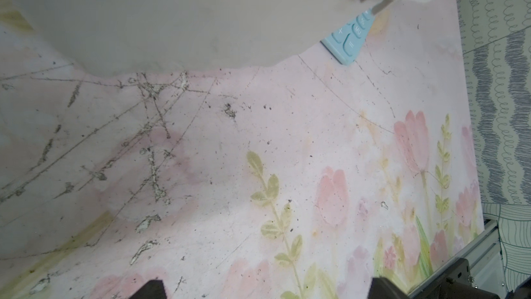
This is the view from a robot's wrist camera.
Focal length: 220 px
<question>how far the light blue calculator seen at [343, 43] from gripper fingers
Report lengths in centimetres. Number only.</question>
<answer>28.1</answer>
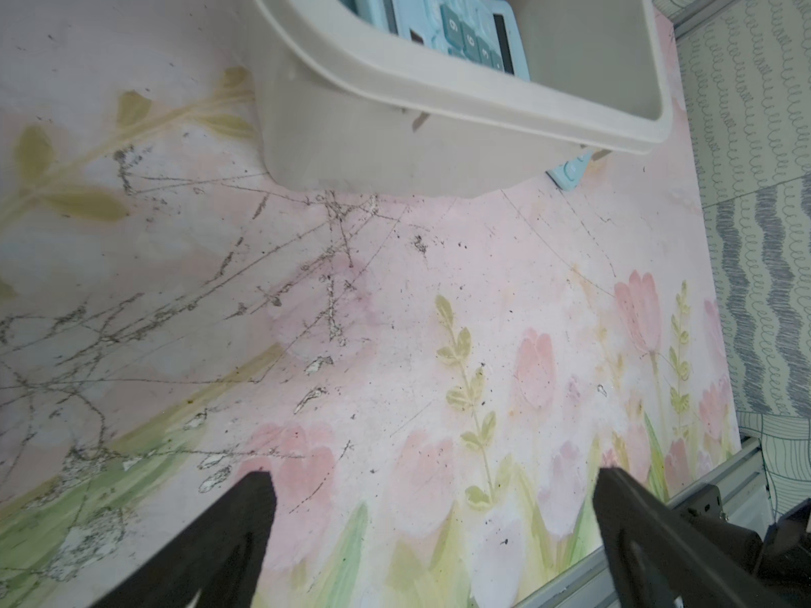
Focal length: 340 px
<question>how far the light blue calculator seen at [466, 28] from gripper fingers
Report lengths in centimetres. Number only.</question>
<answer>21.3</answer>
